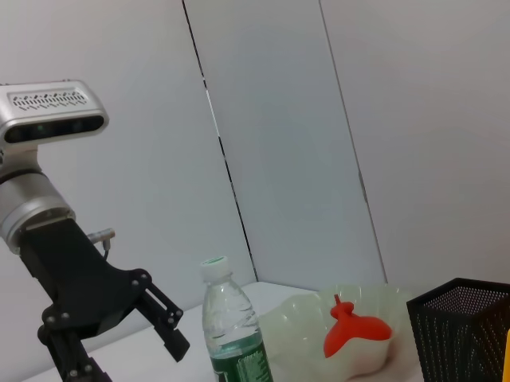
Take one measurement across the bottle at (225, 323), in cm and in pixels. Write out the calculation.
Physical size ≈ 5.9 cm
Edge pixels: (203, 329), (256, 316)
Size in the image = sqrt((256 - 203)^2 + (329 - 316)^2) = 55 px
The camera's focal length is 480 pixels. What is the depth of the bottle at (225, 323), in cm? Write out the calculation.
Distance = focal length * physical size / size in the image = 480 * 5.9 / 55 = 51.5 cm
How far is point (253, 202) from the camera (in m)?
1.02
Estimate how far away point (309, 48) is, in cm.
74.6
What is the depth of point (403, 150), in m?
0.64
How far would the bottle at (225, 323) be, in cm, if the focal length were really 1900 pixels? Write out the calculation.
Distance = focal length * physical size / size in the image = 1900 * 5.9 / 55 = 203.8 cm
